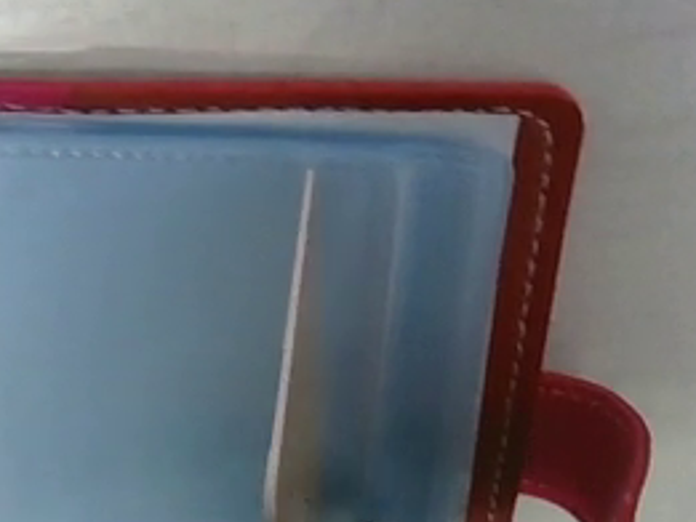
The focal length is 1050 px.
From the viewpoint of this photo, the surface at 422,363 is 134 mm away.
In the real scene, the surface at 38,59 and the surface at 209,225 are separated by 25 mm, point to point.
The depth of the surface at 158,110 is 118 mm.
